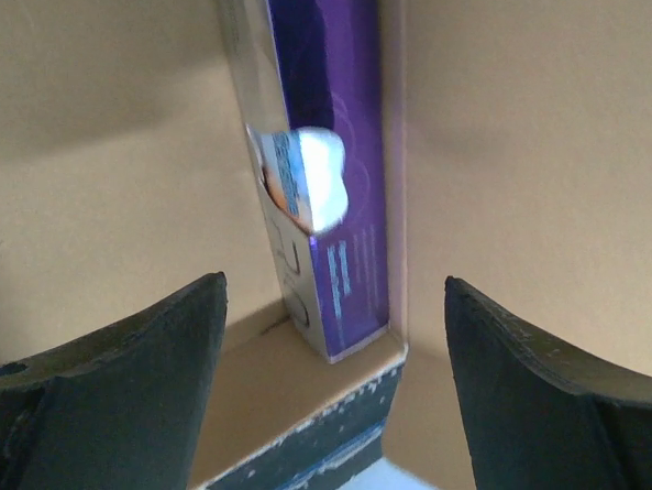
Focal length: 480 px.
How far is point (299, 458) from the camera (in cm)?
37.0
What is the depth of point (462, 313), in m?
0.124
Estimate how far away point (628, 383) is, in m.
0.070
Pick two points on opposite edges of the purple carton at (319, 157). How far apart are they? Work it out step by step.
Physical span ≈ 5.8 cm
Endpoints: (253, 163), (382, 153)
Apparent span = √((382 - 253)² + (163 - 153)²) = 129 px
